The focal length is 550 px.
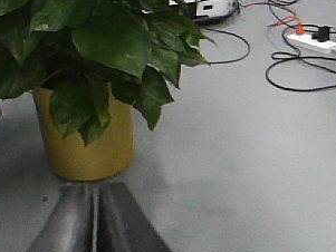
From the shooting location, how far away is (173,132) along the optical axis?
2036 mm

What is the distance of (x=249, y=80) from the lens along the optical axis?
94.11 inches

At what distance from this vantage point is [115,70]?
146.7cm

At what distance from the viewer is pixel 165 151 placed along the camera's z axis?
6.318 ft

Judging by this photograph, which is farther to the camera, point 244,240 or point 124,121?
point 124,121

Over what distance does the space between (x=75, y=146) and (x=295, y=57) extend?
4.241 ft

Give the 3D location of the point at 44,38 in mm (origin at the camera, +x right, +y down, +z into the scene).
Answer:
(-320, -229, 1408)

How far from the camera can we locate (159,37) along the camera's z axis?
1480mm

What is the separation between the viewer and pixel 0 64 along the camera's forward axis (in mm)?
1413

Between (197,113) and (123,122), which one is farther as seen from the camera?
(197,113)

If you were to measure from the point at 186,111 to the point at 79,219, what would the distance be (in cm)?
207.2

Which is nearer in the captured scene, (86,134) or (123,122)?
(86,134)

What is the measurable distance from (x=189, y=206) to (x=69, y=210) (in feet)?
5.17

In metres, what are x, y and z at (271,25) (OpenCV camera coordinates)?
(0.535, -0.528, 2.940)

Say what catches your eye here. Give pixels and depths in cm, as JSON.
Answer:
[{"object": "power strip", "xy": [311, 40], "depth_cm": 267.2}, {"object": "yellow pot", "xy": [92, 159], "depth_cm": 170.5}]

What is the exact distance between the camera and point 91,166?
171.8 centimetres

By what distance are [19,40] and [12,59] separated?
0.489ft

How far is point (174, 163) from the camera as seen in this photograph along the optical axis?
6.091 feet
